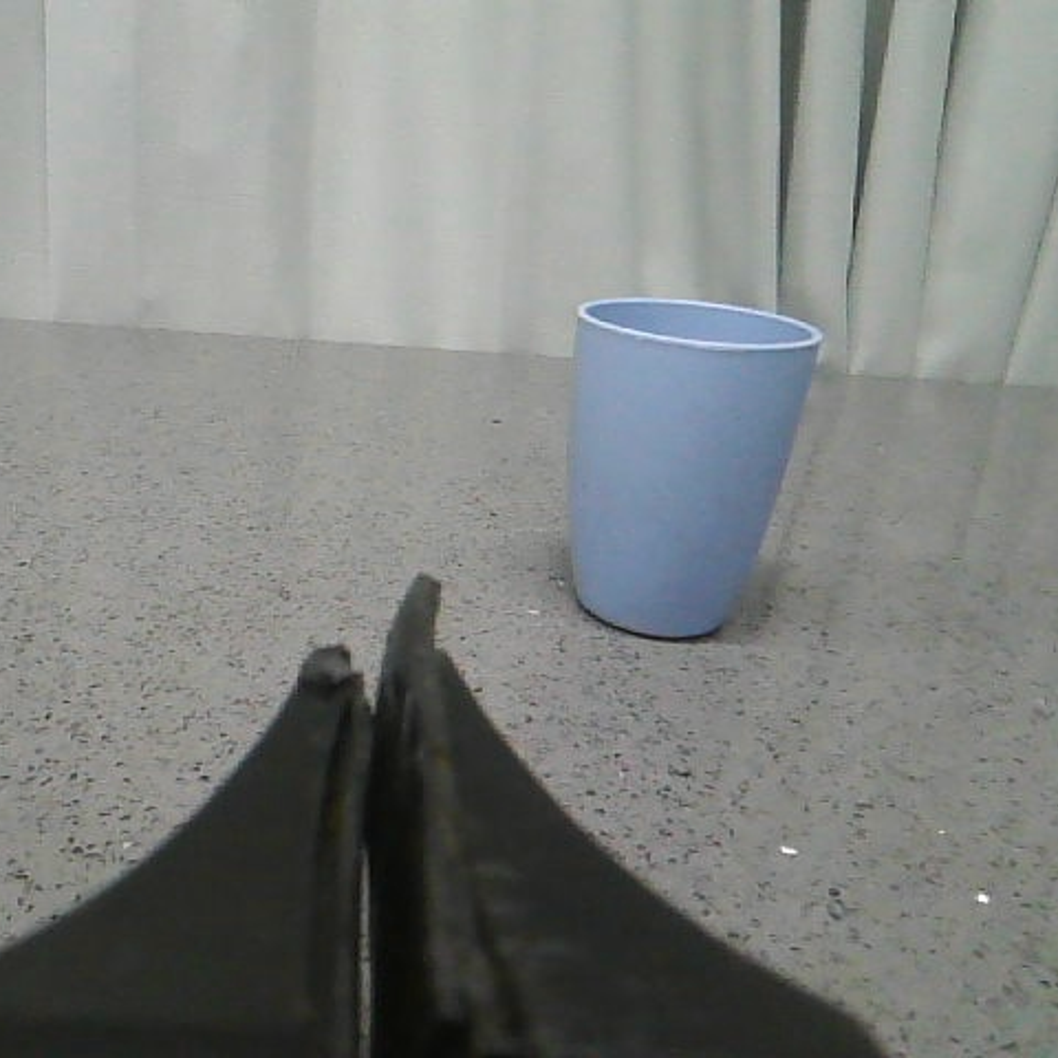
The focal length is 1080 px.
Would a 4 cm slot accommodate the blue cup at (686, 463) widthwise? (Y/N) N
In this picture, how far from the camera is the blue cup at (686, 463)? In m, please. Approx. 0.340 m
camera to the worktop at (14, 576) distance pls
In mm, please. Approx. 384 mm
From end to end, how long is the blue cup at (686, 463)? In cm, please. Approx. 12.4 cm
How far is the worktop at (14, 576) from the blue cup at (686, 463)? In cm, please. Approx. 23.4 cm
